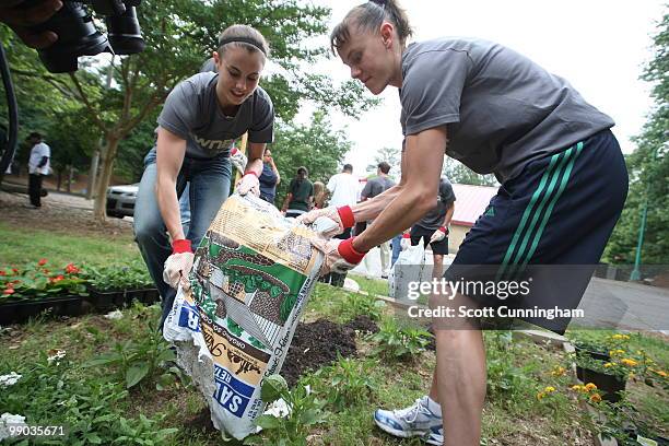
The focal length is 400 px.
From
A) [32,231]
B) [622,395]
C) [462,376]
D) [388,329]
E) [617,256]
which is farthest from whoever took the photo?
[617,256]

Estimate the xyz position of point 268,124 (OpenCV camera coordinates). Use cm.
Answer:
(-38, -57, 231)

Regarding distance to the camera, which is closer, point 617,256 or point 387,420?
point 387,420

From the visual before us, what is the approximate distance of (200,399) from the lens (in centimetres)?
163

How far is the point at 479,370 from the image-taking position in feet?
3.76

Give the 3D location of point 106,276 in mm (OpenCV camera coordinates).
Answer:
(-1597, 371, 2793)

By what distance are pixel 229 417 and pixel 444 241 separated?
406cm

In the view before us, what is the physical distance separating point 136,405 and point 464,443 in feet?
4.03

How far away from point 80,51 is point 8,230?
17.2 feet

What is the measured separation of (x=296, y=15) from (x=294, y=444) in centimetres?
719

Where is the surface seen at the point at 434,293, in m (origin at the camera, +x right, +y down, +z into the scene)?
(0.33, 0.24, 1.33)

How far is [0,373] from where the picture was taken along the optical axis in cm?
139

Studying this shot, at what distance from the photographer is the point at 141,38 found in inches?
67.7

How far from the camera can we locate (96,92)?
27.5 ft

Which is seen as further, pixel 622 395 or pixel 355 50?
pixel 622 395

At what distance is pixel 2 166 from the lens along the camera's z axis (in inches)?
46.7

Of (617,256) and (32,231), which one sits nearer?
(32,231)

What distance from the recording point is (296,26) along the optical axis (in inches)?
276

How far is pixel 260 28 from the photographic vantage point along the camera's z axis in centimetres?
662

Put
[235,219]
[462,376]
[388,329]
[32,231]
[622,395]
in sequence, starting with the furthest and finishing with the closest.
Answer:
[32,231], [388,329], [622,395], [235,219], [462,376]

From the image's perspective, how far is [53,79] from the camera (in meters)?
8.42

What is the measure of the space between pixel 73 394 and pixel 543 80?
183 centimetres

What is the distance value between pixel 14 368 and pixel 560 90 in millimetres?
2125
